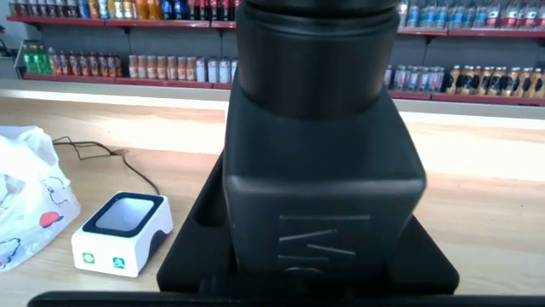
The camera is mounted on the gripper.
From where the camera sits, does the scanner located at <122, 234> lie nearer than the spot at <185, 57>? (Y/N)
Y

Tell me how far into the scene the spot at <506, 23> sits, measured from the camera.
About 153cm from the camera.

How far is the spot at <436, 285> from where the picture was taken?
The spot at <436, 285> sits about 7cm away.

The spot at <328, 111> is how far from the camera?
It's about 6cm away.

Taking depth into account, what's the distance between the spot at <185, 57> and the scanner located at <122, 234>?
About 182cm apart.

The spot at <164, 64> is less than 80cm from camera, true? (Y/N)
N

